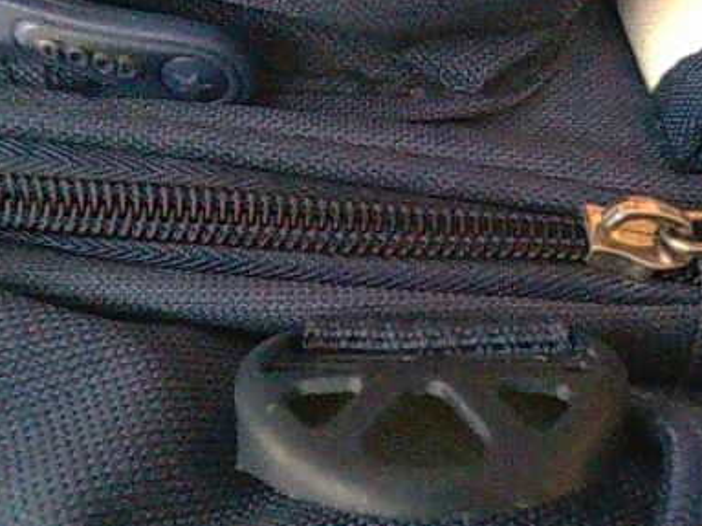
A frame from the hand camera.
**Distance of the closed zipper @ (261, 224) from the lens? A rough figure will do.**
roughly 8 cm

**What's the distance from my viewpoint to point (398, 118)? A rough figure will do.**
roughly 9 cm

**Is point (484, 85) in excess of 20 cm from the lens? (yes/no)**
no

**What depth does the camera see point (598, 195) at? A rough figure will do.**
roughly 9 cm

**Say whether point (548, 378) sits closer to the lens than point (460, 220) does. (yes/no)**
yes

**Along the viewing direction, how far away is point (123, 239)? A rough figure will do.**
roughly 8 cm

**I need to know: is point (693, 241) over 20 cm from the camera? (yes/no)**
no

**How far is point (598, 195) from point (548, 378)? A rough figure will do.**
roughly 3 cm

